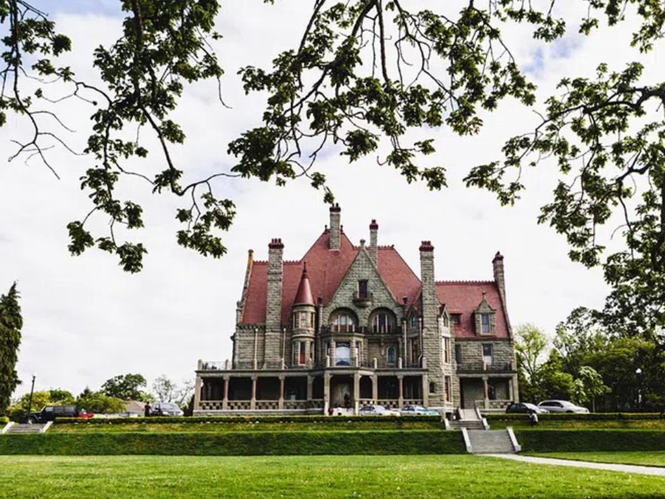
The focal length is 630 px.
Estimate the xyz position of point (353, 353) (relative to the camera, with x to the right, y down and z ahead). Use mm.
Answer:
(1597, 7737, 47358)

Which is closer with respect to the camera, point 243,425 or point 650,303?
point 650,303

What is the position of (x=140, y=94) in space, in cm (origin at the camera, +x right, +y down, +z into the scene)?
(-272, -220, 917)

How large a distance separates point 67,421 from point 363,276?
23239 millimetres

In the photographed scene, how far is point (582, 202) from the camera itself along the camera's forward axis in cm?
1098

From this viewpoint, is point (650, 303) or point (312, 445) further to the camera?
point (312, 445)

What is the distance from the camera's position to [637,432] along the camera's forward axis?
30.6m

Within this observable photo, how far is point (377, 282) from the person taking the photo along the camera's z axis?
50.0 meters

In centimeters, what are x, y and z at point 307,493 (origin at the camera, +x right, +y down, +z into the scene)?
(-45, 449, 1174)

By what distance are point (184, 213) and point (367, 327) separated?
133 feet

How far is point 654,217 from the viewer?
439 inches

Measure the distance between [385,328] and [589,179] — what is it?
39.1 metres

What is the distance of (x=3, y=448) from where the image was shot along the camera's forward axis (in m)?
30.5

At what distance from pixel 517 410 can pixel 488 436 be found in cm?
1193

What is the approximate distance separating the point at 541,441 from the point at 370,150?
2590 cm

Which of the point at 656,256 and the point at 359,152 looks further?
the point at 656,256

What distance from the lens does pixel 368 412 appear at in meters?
41.9

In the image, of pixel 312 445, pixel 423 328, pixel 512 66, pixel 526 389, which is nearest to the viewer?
pixel 512 66

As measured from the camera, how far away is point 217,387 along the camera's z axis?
4899 cm

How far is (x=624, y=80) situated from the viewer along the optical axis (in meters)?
10.3

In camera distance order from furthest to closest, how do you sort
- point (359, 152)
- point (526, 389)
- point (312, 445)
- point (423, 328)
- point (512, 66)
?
point (526, 389), point (423, 328), point (312, 445), point (512, 66), point (359, 152)

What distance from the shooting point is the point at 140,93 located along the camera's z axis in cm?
936

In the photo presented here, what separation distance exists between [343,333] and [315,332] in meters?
2.36
